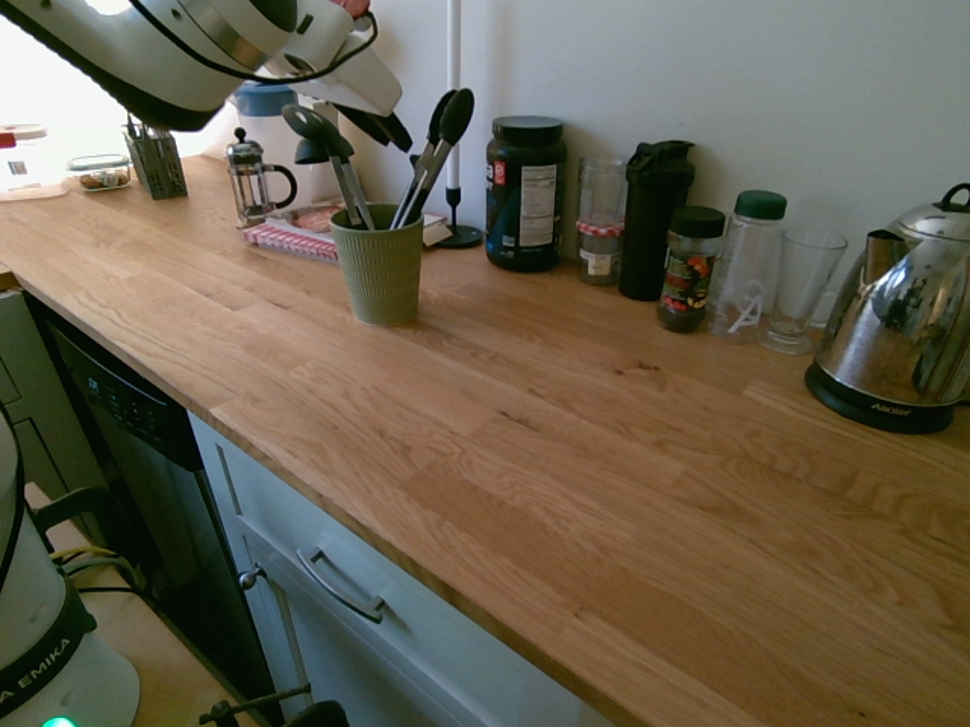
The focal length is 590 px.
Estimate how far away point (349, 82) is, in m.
0.597
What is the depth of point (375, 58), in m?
0.603
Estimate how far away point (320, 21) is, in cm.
57.7
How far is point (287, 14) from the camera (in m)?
0.503
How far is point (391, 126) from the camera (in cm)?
72.7
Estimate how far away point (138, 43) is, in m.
0.488
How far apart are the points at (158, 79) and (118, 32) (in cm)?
4.4
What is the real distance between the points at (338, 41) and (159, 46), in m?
0.163
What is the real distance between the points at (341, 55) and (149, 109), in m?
0.189
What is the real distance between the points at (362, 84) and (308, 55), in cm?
5.7
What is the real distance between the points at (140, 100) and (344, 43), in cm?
19.7
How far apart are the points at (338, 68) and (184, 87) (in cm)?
15.1
